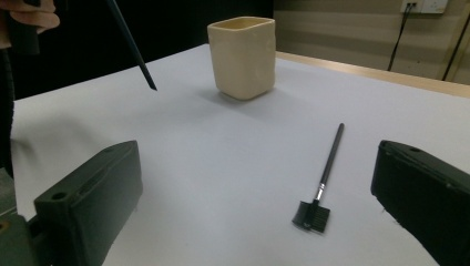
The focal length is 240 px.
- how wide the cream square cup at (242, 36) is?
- About 98 millimetres
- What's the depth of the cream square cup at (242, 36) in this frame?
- About 325 millimetres
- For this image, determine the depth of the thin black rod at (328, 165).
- About 245 millimetres
